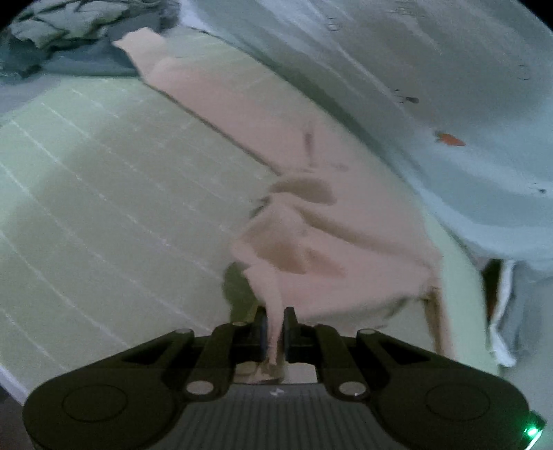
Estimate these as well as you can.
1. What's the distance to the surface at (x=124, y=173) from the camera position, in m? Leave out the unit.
0.218
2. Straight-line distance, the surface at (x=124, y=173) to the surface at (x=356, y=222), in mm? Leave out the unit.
292
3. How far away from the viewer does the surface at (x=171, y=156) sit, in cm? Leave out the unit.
25.5
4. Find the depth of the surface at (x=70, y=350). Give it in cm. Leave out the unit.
13.8
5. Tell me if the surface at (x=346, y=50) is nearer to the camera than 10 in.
no
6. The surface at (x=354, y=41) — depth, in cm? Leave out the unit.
34.1
